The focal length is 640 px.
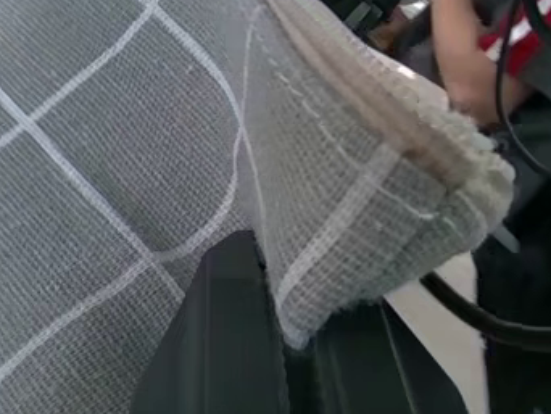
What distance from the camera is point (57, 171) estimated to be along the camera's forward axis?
0.113 meters

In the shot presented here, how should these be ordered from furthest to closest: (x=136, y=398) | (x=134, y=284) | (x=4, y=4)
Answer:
(x=4, y=4) → (x=134, y=284) → (x=136, y=398)

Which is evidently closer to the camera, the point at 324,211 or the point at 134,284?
the point at 324,211

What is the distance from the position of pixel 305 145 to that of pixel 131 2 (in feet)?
0.236

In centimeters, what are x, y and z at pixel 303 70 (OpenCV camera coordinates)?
(0.3, -1.6, 7.4)

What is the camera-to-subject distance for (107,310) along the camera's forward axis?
3.88 inches

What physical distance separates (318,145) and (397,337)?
0.85 inches

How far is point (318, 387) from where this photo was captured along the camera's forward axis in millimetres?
64

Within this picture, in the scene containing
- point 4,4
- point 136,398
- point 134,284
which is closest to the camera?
point 136,398

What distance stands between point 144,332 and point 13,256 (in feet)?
0.102

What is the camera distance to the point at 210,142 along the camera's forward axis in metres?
0.109

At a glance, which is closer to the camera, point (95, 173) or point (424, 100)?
point (424, 100)

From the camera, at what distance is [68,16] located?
12.8cm

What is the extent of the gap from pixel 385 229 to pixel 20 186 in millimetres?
77

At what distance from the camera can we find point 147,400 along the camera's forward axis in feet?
0.203

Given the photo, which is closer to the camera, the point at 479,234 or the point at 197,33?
the point at 479,234

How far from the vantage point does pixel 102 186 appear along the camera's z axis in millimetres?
111

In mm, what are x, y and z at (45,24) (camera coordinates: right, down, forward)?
(-48, -38, 129)

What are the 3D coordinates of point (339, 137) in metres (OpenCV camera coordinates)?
(0.007, -0.007, 0.068)

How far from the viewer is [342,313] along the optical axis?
0.220 feet

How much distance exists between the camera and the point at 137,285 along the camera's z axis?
0.100 metres

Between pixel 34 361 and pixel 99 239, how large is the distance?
2.2 centimetres
